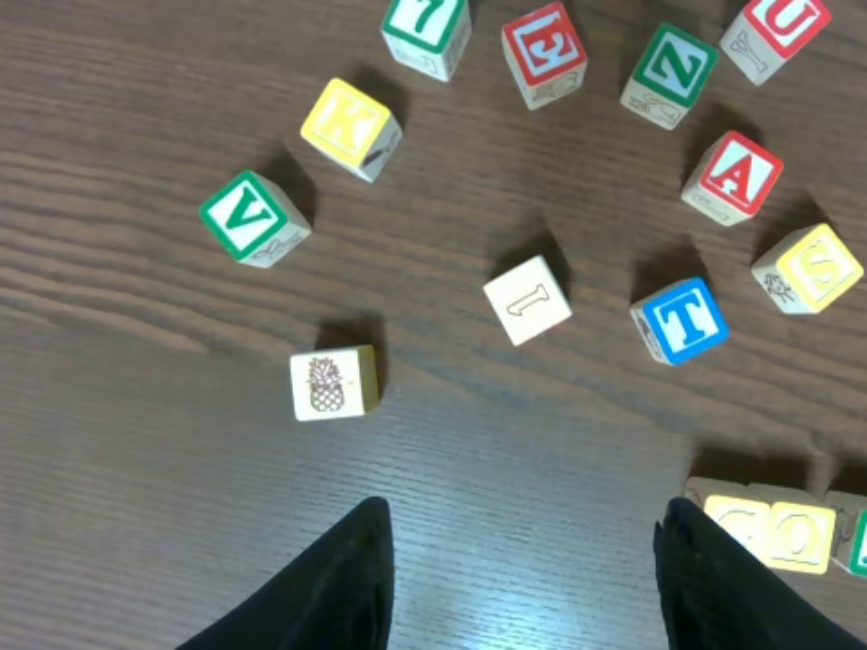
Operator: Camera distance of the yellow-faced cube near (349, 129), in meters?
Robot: 0.255 m.
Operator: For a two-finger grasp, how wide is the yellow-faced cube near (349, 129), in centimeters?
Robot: 3.8 cm.
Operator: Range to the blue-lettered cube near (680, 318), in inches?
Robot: 10.2 in.
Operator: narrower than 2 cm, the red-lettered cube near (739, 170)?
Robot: No.
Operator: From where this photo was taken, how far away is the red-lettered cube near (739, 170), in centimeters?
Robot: 25.8 cm.
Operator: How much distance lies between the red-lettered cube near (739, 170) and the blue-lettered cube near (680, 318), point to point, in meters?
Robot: 0.070 m.
